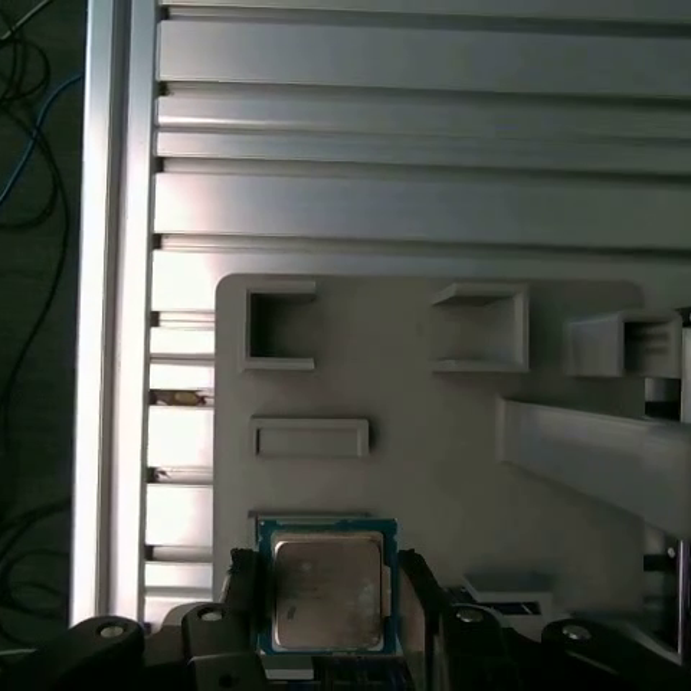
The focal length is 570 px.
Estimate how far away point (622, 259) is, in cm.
29.6
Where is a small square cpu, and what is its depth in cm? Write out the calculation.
Position in the image: (331, 582)
Edges: (327, 525), (329, 653)
Size in the image = √((329 - 327)² + (653 - 525)²) = 128 px
True size ≈ 3.3 cm
Depth = focal length · true size / size in the image = 570 · 3.3 / 128 = 14.7 cm
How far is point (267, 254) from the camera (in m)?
0.294
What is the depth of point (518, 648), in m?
0.108
